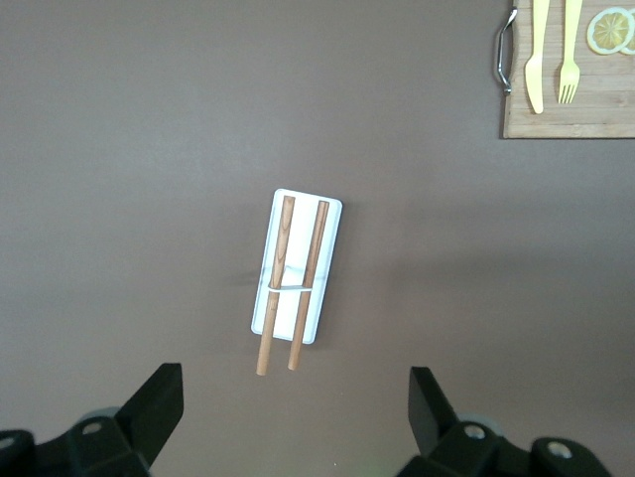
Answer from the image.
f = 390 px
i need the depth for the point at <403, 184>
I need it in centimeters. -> 59.1 cm
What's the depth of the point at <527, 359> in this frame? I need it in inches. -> 24.8 in
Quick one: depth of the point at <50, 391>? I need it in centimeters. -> 67.0 cm
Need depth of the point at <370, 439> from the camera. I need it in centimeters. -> 66.5 cm
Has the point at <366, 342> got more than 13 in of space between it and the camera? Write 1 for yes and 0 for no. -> 1
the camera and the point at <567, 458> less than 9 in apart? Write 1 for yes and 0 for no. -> 1
